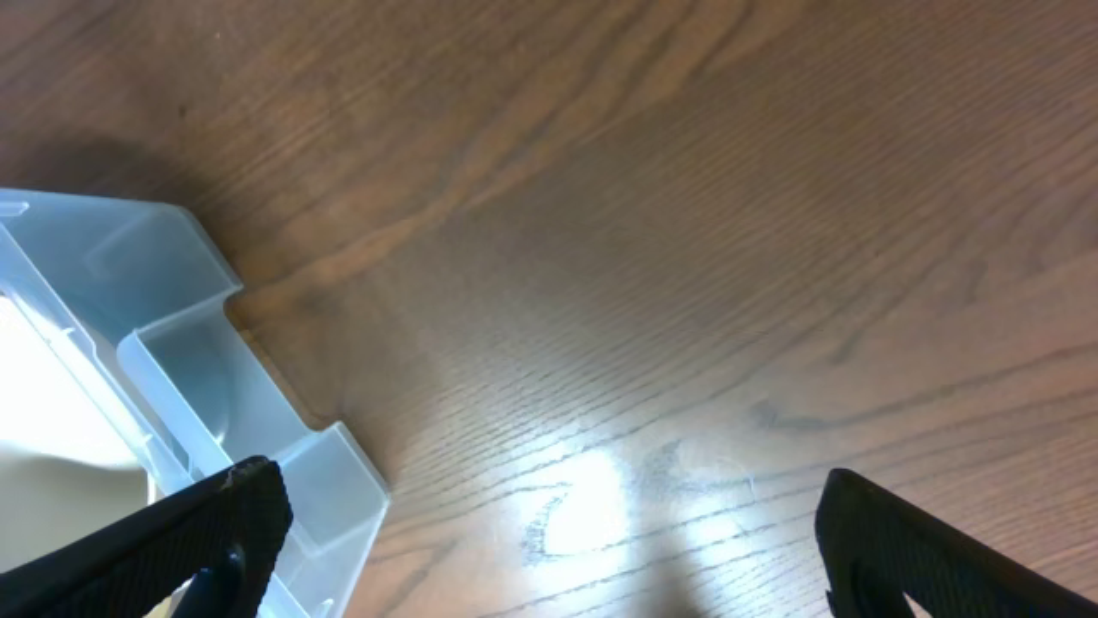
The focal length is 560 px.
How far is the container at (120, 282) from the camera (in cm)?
27.7
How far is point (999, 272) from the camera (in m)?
0.299
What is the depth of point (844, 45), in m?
0.284
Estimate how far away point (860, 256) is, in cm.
30.4
